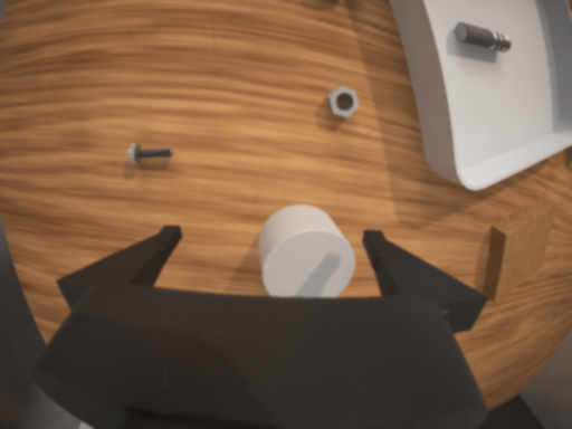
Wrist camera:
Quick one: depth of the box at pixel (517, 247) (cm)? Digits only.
19.7

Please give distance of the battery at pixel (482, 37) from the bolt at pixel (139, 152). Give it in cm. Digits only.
22.7

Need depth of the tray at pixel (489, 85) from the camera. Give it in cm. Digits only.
15.2

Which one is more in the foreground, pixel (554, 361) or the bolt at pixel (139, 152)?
bolt at pixel (139, 152)

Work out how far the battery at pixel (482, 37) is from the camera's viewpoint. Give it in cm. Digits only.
12.4

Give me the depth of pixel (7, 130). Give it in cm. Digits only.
11.4

